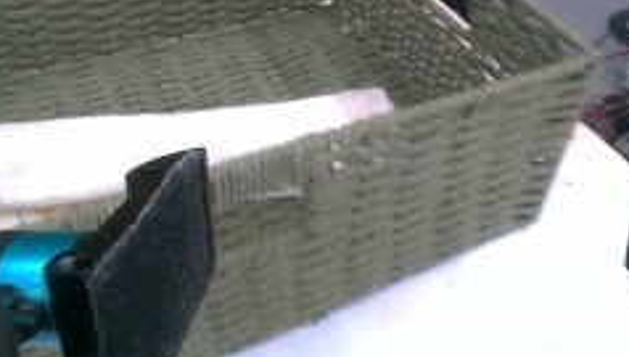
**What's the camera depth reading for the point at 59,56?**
approx. 41.8 cm

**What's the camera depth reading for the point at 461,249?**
approx. 31.8 cm

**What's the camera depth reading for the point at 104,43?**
approx. 42.4 cm

